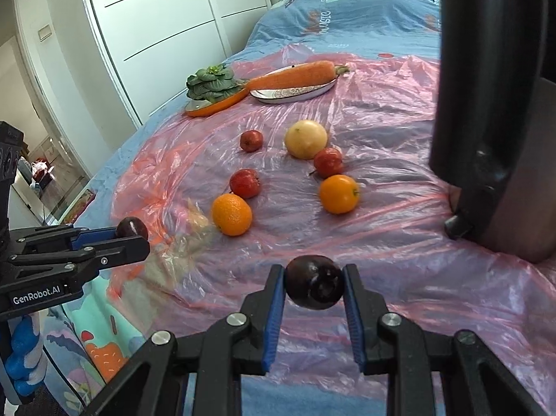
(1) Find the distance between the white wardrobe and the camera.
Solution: 79.5 centimetres.
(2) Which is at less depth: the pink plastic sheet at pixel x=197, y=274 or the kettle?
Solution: The kettle.
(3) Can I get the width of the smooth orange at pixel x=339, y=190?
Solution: Close to 3.8 centimetres.
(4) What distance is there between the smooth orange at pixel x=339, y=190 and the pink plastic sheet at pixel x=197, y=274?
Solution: Approximately 16.0 centimetres.
